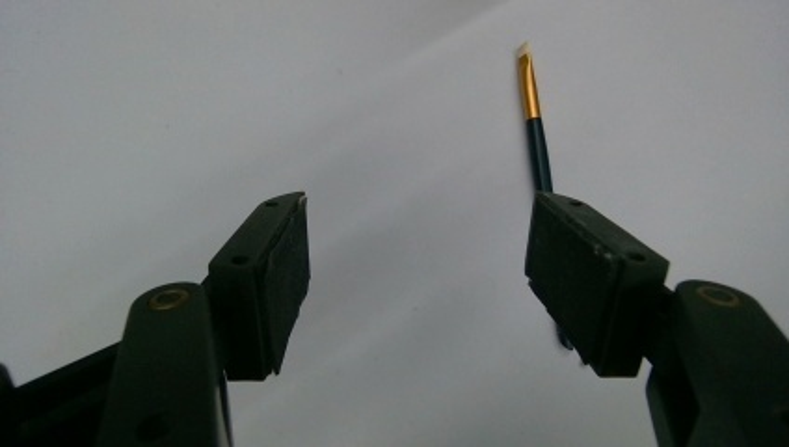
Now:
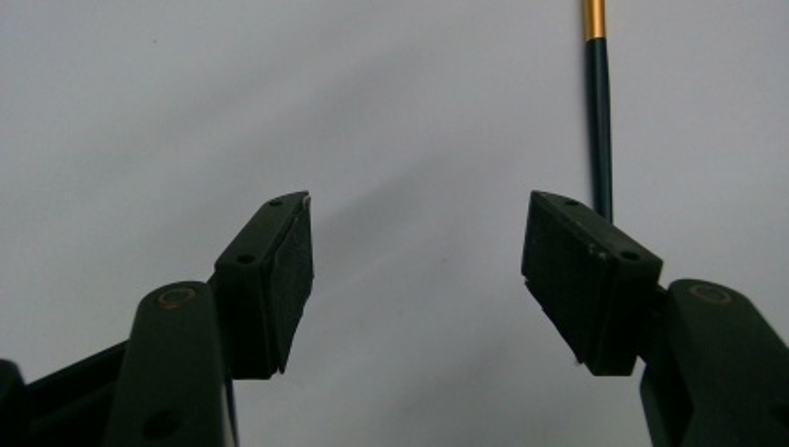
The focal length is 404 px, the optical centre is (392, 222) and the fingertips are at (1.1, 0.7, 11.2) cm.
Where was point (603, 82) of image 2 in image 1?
[542, 152]
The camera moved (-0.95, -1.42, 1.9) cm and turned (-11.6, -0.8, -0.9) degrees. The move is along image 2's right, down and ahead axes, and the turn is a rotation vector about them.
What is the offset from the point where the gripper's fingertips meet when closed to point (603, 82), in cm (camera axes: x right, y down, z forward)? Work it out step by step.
Same point in image 1: (542, 152)
Lens distortion: small
Corrected for the turn = (542, 152) rotated by (11.6, 0.8, 0.9) degrees = (559, 65)
Disparity in x = 559 - 603 = -44 px
Pixels from centre = 559 - 392 = 167 px
Depth = (focal length * move right - pixels from centre * move ahead) / disparity = (404 * (-0.95) - 167 * 1.9) / (-44) = (-383.8 - 317.3) / (-44) = -701.1 / (-44) = 15.9 cm
Right of the camera = (x - centre x) * depth / focal length = (603 - 392) * 15.9 / 404 = 8.3 cm
Down from the camera = (y - centre y) * depth / focal length = (82 - 222) * 15.9 / 404 = -5.5 cm
Offset = (right, down, depth) - fingertips = (8.3, -5.5, 15.9) - (1.1, 0.7, 11.2) = (7.2, -6.2, 4.7) cm
Would the fingertips close on that exact spot? no
